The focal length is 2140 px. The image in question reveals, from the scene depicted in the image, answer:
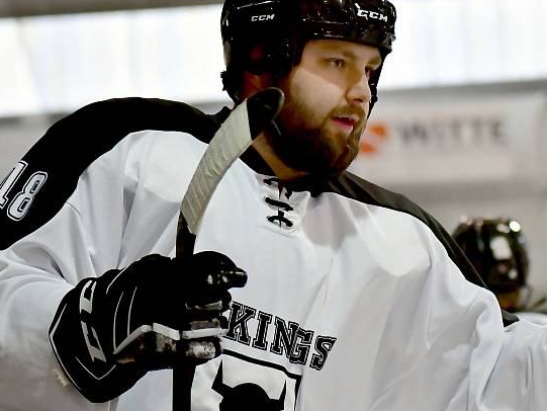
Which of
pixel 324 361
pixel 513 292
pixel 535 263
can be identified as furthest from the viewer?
pixel 535 263

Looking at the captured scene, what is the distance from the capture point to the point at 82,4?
15.8 m

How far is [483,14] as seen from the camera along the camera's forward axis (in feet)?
53.0

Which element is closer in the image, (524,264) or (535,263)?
(524,264)

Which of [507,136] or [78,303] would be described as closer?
[78,303]

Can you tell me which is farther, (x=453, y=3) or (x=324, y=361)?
(x=453, y=3)

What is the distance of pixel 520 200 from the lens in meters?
15.5

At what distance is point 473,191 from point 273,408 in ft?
40.1

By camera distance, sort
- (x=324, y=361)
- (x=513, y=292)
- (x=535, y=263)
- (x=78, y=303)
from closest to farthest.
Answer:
(x=78, y=303) < (x=324, y=361) < (x=513, y=292) < (x=535, y=263)

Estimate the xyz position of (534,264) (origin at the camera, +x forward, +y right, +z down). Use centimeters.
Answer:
(1405, 171, 39)

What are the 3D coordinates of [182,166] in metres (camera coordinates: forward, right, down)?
(3.29, -0.14, -0.06)

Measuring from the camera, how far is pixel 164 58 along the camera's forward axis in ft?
52.0

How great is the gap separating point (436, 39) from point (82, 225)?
43.4 ft

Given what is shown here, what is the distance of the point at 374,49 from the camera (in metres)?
3.59

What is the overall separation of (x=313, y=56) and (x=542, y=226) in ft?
39.8

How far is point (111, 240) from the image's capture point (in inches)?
124

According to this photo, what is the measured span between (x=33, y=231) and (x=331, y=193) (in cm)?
92

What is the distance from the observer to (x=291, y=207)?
140 inches

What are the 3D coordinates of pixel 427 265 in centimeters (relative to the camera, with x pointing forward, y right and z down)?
(372, 27, 10)

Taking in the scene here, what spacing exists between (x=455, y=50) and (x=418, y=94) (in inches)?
22.3

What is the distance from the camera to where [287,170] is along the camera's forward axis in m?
3.65

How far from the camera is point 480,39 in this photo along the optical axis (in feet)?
53.1

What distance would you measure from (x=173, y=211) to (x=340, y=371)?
510 millimetres
